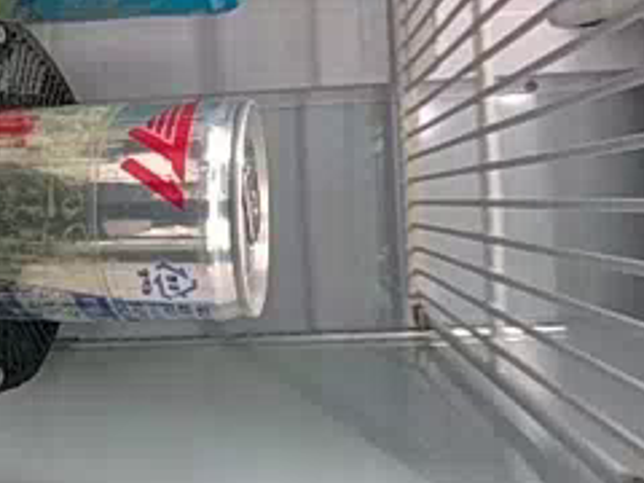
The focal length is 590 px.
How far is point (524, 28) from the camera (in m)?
0.220
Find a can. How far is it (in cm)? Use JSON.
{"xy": [71, 213], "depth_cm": 13.4}
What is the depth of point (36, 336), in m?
0.167
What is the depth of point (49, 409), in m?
0.303
